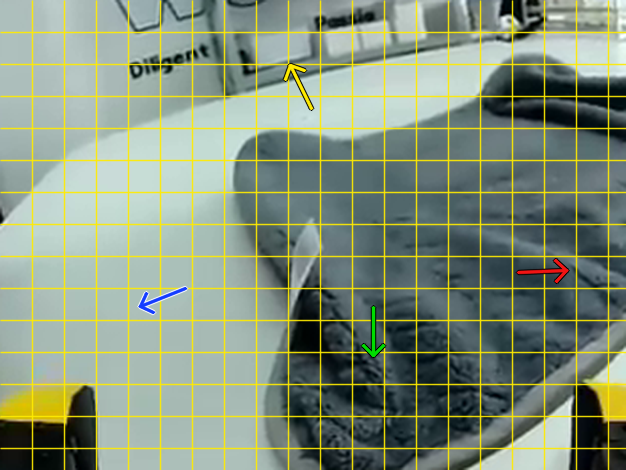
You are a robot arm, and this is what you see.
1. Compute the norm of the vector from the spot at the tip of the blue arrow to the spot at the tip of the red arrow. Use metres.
0.24 m
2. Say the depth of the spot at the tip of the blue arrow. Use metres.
0.25 m
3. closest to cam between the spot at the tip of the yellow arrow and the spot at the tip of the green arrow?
the spot at the tip of the green arrow
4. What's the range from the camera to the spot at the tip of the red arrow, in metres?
0.17 m
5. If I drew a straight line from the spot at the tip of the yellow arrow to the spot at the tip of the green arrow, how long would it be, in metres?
2.37 m
